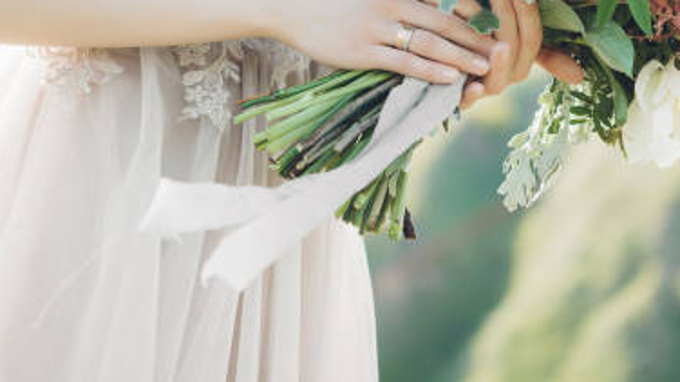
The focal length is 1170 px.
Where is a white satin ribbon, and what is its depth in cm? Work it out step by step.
Location: (292, 198)
Edge pixels: (140, 230), (458, 100)
Span in pixels = √((458 − 140)² + (230 − 100)²) = 344 px
Real span ≈ 24.0 cm
Depth = focal length × real span ÷ span in pixels = 1170 × 24.0 ÷ 344 = 81.6 cm
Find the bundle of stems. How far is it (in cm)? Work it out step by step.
Location: (335, 142)
Edge pixels: (284, 89), (415, 236)
Span in pixels = √((415 − 284)² + (236 − 89)²) = 197 px
Real span ≈ 15.1 cm
Depth = focal length × real span ÷ span in pixels = 1170 × 15.1 ÷ 197 = 89.7 cm
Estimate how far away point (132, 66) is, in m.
0.968
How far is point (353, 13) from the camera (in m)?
0.907
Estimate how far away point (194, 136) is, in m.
0.968
